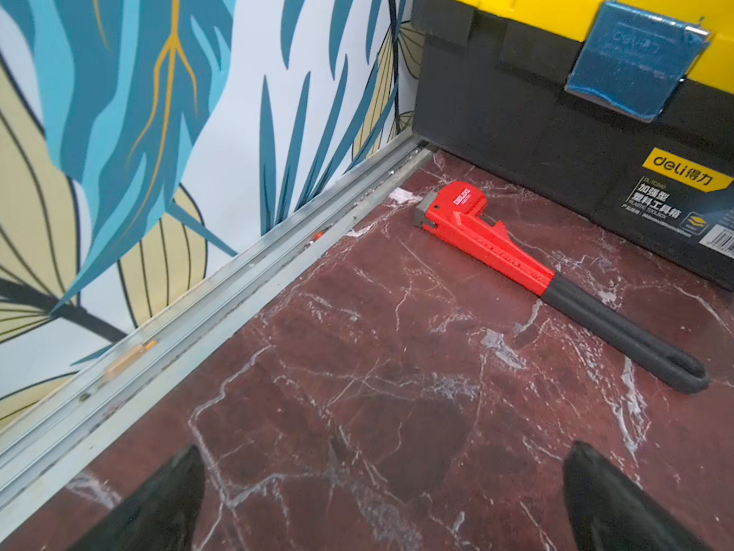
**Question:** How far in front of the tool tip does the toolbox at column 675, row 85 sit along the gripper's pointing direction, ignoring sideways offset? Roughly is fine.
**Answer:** 8 inches

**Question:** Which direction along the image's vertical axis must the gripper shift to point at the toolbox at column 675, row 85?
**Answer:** up

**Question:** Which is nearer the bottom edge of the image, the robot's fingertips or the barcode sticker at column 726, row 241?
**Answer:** the robot's fingertips

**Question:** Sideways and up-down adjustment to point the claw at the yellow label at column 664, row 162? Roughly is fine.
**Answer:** 8 inches right and 1 inch up

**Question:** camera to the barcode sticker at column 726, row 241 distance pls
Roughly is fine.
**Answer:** 11 inches

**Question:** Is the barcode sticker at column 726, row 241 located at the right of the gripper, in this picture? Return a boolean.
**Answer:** true

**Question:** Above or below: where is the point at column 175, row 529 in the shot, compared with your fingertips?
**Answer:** below

